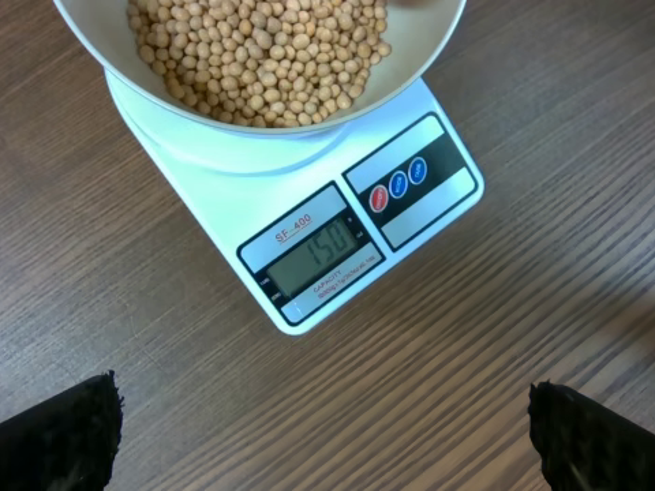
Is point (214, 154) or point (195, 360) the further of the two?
point (195, 360)

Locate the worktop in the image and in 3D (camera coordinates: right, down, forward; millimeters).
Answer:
(581,246), at (171, 0, 292)

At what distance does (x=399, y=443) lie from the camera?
0.273 m

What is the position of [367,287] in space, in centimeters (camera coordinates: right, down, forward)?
(2.5, 2.6, 27.3)

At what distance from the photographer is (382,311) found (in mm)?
274

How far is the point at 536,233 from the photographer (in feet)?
0.945

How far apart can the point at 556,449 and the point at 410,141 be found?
196mm

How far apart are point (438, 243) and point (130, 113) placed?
0.618ft

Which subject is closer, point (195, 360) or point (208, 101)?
point (208, 101)

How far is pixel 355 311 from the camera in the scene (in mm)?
272

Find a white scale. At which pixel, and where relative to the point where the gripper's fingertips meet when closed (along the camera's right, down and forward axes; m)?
(363, 224), offset (0.020, -0.046, 0.161)

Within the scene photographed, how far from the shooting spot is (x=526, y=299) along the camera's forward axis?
28.6 centimetres

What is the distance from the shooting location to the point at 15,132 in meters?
0.251

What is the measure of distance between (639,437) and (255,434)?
0.230 metres

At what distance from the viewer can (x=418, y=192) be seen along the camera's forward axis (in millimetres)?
261

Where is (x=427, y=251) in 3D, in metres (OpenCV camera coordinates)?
(0.063, 0.004, 0.278)

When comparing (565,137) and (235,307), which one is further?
(565,137)

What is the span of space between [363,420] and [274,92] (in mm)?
196

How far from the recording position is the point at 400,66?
0.685ft
